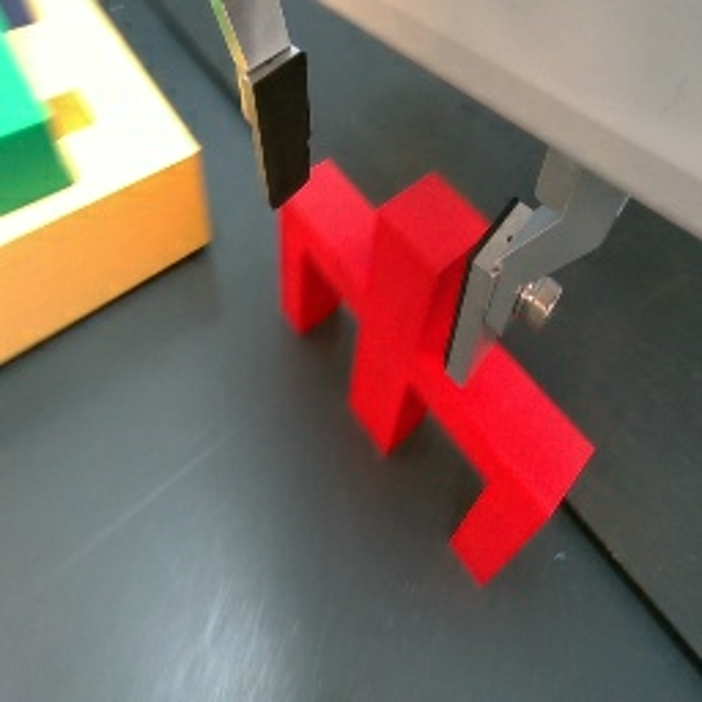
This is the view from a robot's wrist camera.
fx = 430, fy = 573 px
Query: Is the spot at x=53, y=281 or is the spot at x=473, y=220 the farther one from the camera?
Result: The spot at x=53, y=281.
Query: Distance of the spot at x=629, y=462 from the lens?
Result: Around 19.7 centimetres.
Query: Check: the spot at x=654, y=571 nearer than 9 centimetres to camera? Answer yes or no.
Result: No.
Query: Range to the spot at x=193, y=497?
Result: Around 20.1 centimetres.
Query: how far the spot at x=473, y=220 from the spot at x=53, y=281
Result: Around 20.4 centimetres.
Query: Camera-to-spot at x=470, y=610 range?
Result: Around 19.0 centimetres.
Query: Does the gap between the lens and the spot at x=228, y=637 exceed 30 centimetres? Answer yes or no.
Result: No.
